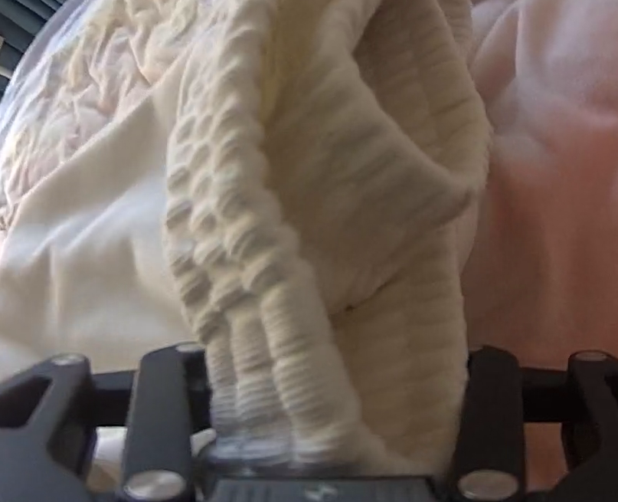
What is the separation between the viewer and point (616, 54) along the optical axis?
0.640 feet

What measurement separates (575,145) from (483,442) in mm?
163

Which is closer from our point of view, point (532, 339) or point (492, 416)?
point (492, 416)

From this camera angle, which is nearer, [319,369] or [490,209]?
[319,369]

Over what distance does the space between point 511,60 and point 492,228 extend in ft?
0.277

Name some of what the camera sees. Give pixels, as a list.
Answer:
- bunched waistband (315,141)

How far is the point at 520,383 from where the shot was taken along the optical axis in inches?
3.30

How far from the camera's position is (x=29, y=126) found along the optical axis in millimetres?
634

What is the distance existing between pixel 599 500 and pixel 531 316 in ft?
0.473

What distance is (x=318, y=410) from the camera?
7.8 cm

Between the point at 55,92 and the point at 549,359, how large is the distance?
2.073 feet

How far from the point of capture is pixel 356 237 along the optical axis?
10.2 centimetres

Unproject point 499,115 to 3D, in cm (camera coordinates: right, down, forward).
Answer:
(8.1, -5.6, 22.7)

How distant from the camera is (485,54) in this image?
9.70 inches

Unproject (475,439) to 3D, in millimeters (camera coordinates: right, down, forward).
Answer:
(21, 25, 70)

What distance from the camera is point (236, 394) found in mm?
84

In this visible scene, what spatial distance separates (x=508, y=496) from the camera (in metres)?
0.058
